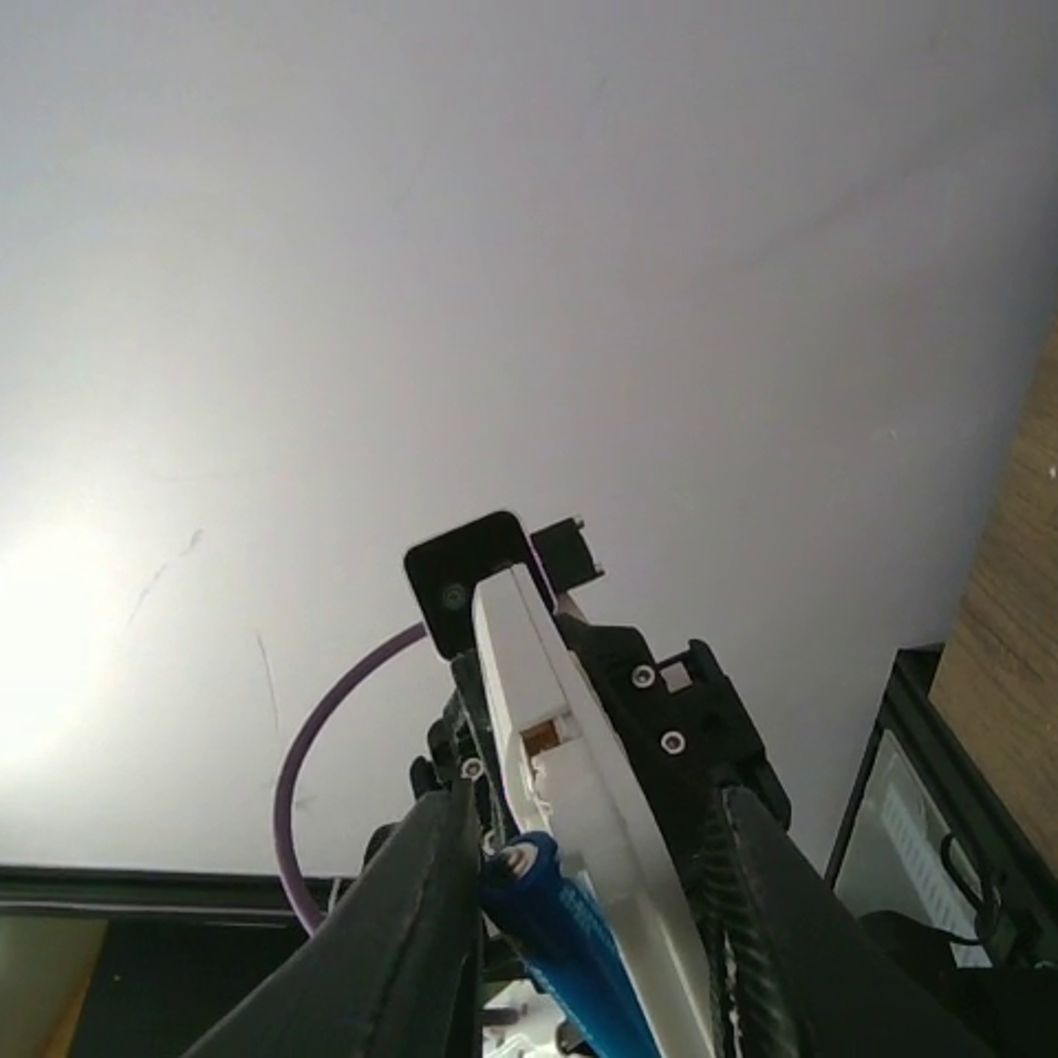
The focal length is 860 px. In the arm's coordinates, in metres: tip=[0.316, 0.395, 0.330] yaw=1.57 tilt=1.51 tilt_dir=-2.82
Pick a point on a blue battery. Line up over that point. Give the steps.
Blue battery: pixel (547, 915)
Spot straight below the gripper: (629, 839)
Error right in the picture ~ -0.003 m
Error up in the picture ~ -0.008 m
Picture right, in the arm's axes = (cos(yaw), sin(yaw)) = (cos(1.57), sin(1.57)) = (0.001, 1.000)
Picture up, in the arm's axes = (-sin(yaw), cos(yaw)) = (-1.000, 0.001)
Move = error right * picture right + error up * picture up = -0.003 * (0.001, 1.000) + (-0.008) * (-1.000, 0.001) = (0.008, -0.003) m
Target = tip + move = (0.316, 0.395) + (0.008, -0.003) = (0.324, 0.392) m
Length of the move = sqrt(0.008**2 + (-0.003)**2) = 0.009 m
Lined up already (within 0.02 m)? 0.009 < 0.02, so yes
